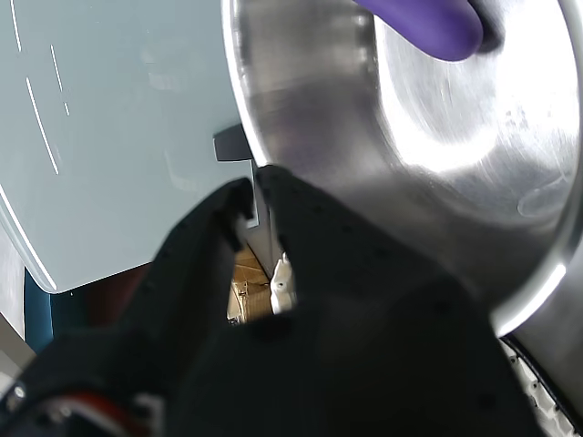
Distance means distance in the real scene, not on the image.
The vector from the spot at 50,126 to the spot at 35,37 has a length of 12 cm.
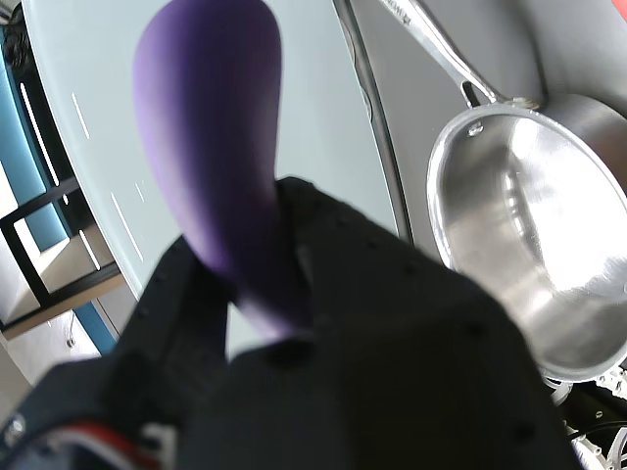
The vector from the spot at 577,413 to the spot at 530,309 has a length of 14 cm.
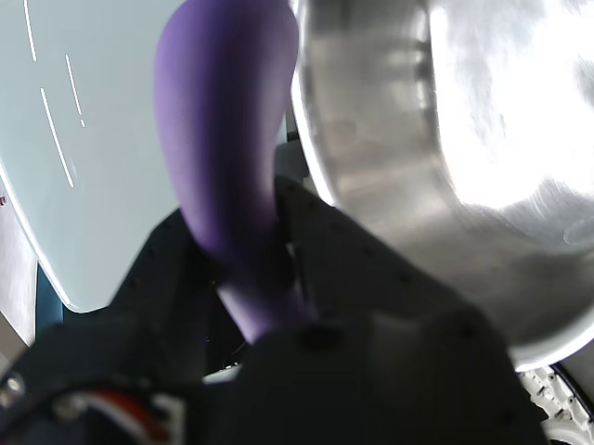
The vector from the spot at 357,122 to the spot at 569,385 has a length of 23 cm.
